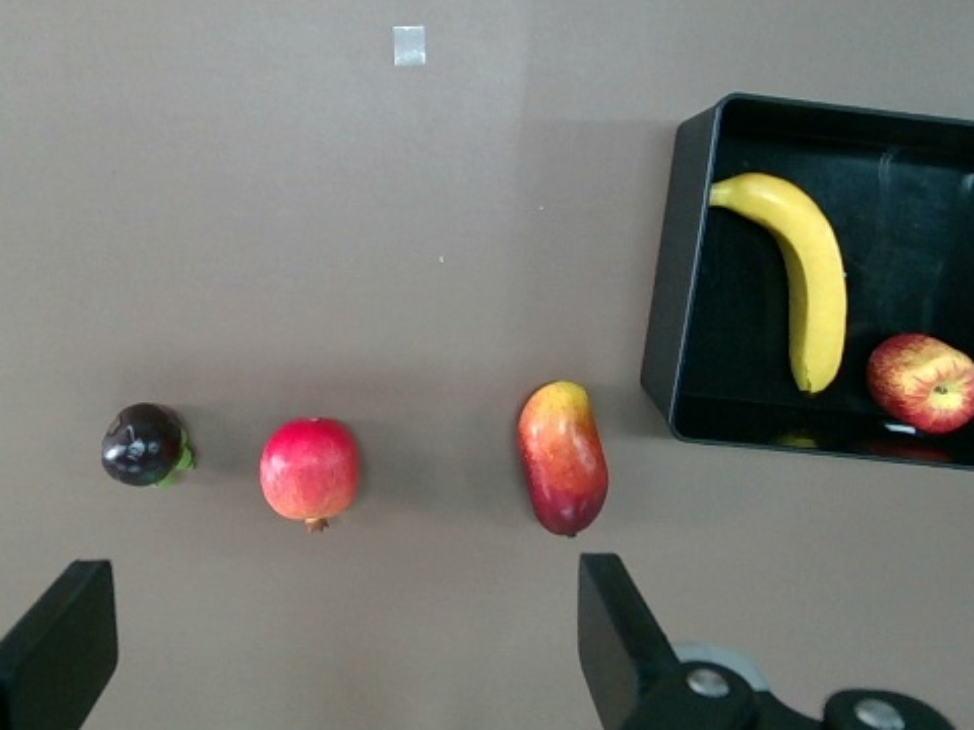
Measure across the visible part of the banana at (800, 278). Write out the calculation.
Actual size ≈ 16.1 cm
Edges: (750, 173), (840, 360)
Size in pixels = √((840 − 750)² + (360 − 173)²) = 208 px
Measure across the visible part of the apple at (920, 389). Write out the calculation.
Actual size ≈ 6.6 cm
Edges: (905, 421), (944, 343)
Size in pixels = √((944 − 905)² + (421 − 343)²) = 87 px
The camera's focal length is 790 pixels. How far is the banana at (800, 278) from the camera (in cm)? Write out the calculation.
Distance from the camera = focal length × actual size ÷ size in pixels = 790 × 16.1 ÷ 208 = 61.1 cm
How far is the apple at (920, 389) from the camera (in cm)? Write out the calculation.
Distance from the camera = focal length × actual size ÷ size in pixels = 790 × 6.6 ÷ 87 = 59.9 cm
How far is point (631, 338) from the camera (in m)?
0.639
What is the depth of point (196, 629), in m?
0.665
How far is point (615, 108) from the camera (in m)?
0.618
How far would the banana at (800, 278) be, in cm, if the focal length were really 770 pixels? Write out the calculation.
Distance from the camera = focal length × actual size ÷ size in pixels = 770 × 16.1 ÷ 208 = 59.6 cm
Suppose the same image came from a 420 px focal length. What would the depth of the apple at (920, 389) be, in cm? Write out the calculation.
Distance from the camera = focal length × actual size ÷ size in pixels = 420 × 6.6 ÷ 87 = 31.9 cm
